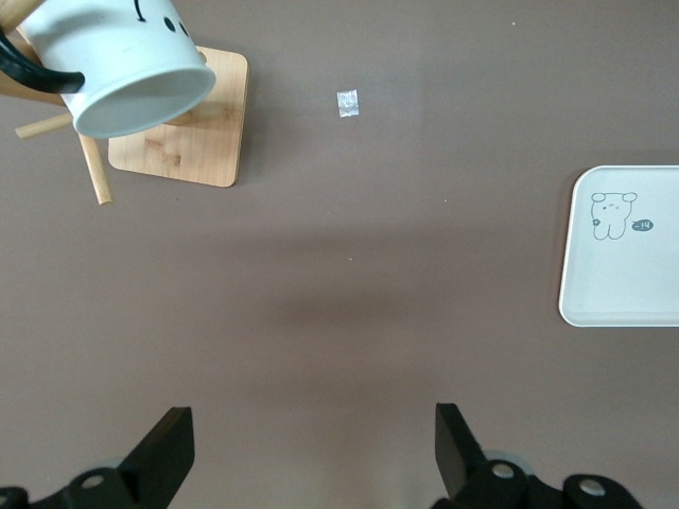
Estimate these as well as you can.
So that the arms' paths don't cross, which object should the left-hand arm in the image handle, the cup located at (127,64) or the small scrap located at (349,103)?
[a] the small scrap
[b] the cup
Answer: b
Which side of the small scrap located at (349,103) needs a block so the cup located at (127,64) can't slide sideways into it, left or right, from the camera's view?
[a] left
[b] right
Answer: a
